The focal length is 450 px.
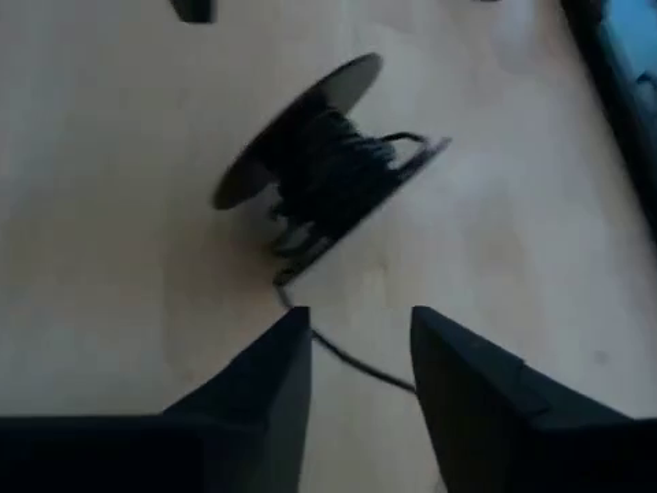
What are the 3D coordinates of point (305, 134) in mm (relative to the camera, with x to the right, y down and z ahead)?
(-7, -33, 130)

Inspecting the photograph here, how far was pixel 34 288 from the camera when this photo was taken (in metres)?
0.121

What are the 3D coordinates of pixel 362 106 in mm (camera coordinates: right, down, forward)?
(16, -67, 211)

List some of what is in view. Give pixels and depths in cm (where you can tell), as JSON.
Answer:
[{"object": "spool", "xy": [316, 148], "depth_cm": 13.0}, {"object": "cord", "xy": [337, 355]}]

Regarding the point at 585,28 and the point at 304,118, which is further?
the point at 585,28

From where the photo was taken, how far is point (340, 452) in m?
0.143

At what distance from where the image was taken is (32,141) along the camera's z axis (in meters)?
0.135

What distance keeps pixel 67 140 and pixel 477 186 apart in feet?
0.596

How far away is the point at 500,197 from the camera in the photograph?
23.3 cm

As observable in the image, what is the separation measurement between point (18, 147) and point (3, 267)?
0.127 ft

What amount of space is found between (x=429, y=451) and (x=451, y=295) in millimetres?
64

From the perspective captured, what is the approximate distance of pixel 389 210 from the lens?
193mm

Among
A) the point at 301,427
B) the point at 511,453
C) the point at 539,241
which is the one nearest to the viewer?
the point at 511,453

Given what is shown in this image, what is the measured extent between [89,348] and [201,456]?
0.104m

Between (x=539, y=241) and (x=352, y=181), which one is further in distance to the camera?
(x=539, y=241)

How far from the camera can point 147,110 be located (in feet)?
0.516

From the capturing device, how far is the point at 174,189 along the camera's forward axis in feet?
0.495

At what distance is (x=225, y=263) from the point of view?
0.149 m
